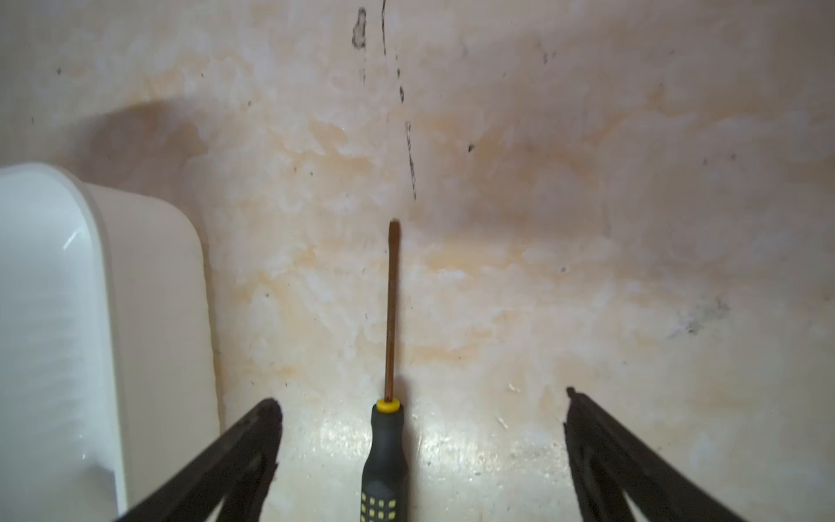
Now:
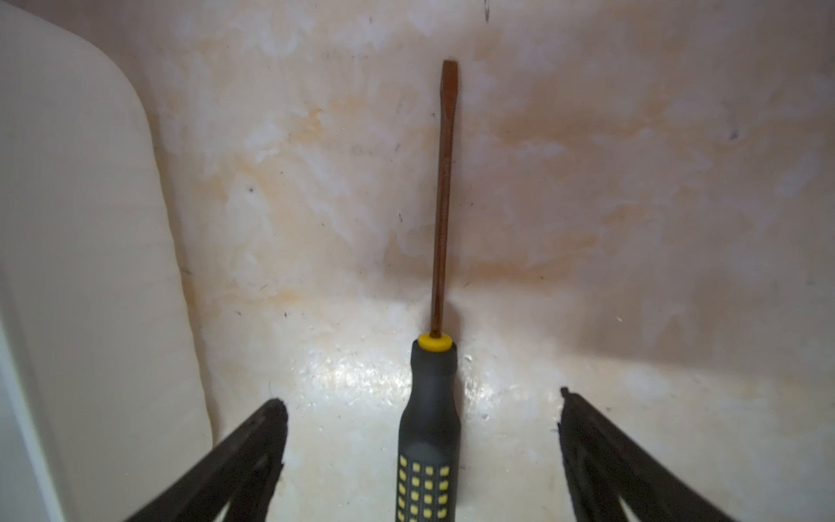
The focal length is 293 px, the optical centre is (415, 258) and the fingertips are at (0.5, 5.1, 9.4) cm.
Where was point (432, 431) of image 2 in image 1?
[384, 472]
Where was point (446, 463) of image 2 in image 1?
[393, 497]
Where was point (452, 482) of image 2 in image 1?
[401, 515]
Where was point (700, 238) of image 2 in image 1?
[555, 332]
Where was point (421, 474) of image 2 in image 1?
[375, 506]
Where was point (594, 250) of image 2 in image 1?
[491, 339]
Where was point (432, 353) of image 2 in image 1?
[385, 414]
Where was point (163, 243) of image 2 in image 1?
[204, 333]
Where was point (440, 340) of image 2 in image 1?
[391, 404]
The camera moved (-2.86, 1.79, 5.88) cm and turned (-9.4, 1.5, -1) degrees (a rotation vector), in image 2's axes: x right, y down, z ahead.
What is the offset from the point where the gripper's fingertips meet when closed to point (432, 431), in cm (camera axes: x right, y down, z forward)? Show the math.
Match in image 1: (384, 472)
Lens distortion: small
With the camera's turn undone = (384, 472) rotated by (9.4, -1.5, 1) degrees = (377, 406)
Shift in x = 377 − 432 = -55 px
Pixels from centre = 377 − 415 = -38 px
Depth = (focal length × move right − pixels from centre × move ahead) ÷ shift = (293 × (-2.86) − (-38) × 5.88) ÷ (-55) = (-837.98 − (-223.44)) ÷ (-55) = -614.54 ÷ (-55) = 11.2 cm
Right of the camera ≈ 0.7 cm
Down from the camera ≈ 6.1 cm
From the fingertips = (right, down, depth) − fingertips = (0.7, 6.1, 11.2) − (0.5, 5.1, 9.4) = (0.2, 1.0, 1.8) cm
Between the fingers? maybe
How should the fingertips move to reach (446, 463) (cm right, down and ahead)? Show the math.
Match in image 1: (393, 497)
Lens distortion: small
With the camera's turn undone = (393, 497) rotated by (9.4, -1.5, 1) degrees = (385, 426)
Shift in x = 385 − 446 = -61 px
Pixels from centre = 385 − 415 = -30 px
Depth = (focal length × move right − pixels from centre × move ahead) ÷ shift = (293 × (-2.86) − (-30) × 5.88) ÷ (-61) = (-837.98 − (-176.4)) ÷ (-61) = -661.58 ÷ (-61) = 10.8 cm
Right of the camera ≈ 1.1 cm
Down from the camera ≈ 7.0 cm
From the fingertips = (right, down, depth) − fingertips = (1.1, 7.0, 10.8) − (0.5, 5.1, 9.4) = (0.6, 1.9, 1.4) cm
Between the fingers? no
